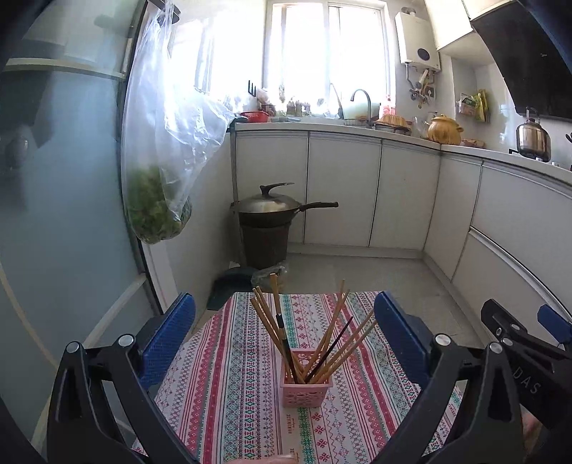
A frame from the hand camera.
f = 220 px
Depth of the spot at pixel (359, 141) from the viewer? Answer in a sentence.
Answer:
Seen from the camera, the spot at pixel (359, 141) lies at a depth of 105.9 cm.
Would the spot at pixel (407, 275) be more than 200 cm from the camera in this shot? Answer yes or no.
Answer:
No
Determine the distance from the spot at pixel (130, 123) to the spot at pixel (147, 338). Answer in a sentence.
Answer:
In the real scene, the spot at pixel (130, 123) and the spot at pixel (147, 338) are separated by 27.4 cm, point to point.
Which is the far one, the spot at pixel (147, 338) or the spot at pixel (197, 387)? Answer in a sentence.
Answer:
Comparing how far the spot at pixel (147, 338) and the spot at pixel (197, 387) are from the camera, the farther is the spot at pixel (197, 387).
I'm trying to tell which is farther from the camera, the spot at pixel (435, 293) or the spot at pixel (130, 123). Answer in a sentence.
Answer:
As for the spot at pixel (435, 293) and the spot at pixel (130, 123), the farther away is the spot at pixel (435, 293).
What is the distance between the camera and the spot at pixel (137, 149)? Answer in a sentence.
Answer:
Looking through the camera, the spot at pixel (137, 149) is about 21.3 cm away.
